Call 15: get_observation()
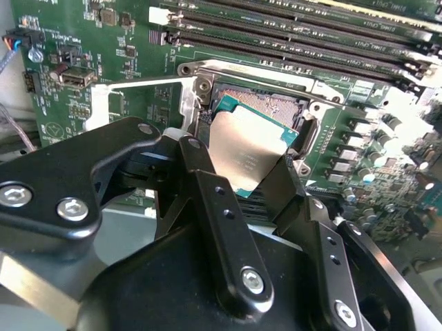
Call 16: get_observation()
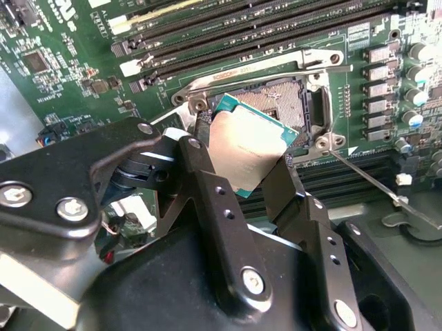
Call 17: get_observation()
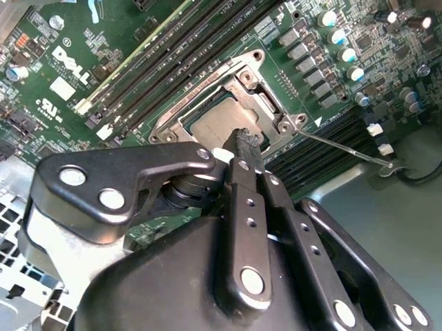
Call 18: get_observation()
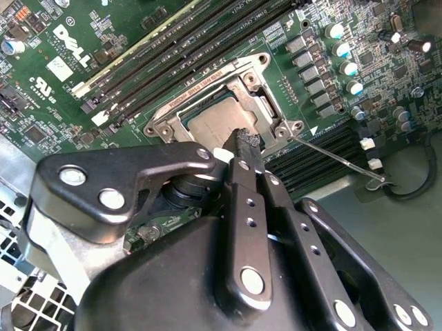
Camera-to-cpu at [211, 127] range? 19.2 centimetres.
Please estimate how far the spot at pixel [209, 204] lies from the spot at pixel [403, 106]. 16.9 centimetres.
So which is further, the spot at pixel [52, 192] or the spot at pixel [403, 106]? The spot at pixel [403, 106].
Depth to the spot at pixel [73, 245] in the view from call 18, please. 6.6 centimetres.
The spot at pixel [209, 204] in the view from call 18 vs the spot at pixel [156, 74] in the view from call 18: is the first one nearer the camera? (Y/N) Y.
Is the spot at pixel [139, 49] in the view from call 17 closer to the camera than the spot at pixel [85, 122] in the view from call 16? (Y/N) Y.
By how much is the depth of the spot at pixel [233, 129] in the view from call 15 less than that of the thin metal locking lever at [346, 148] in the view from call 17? 6.2 centimetres.
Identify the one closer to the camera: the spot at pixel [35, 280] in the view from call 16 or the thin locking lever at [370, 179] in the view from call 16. The spot at pixel [35, 280] in the view from call 16.
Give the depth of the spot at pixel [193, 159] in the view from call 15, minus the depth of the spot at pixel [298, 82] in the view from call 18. -8.2 centimetres.
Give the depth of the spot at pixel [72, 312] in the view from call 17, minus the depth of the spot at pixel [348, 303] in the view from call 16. 17.3 centimetres.
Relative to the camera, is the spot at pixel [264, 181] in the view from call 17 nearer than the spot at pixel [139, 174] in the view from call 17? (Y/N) N.
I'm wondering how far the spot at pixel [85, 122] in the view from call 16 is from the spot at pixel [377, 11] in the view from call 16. 18.2 centimetres.
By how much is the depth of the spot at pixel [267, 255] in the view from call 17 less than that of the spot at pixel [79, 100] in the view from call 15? 10.1 centimetres.
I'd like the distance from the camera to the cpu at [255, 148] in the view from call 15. 14.7 centimetres.
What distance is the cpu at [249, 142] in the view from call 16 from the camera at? 14.6 centimetres.
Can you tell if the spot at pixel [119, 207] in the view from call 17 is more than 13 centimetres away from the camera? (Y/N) N.
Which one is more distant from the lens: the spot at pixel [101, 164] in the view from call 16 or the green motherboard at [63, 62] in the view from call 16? The green motherboard at [63, 62] in the view from call 16.
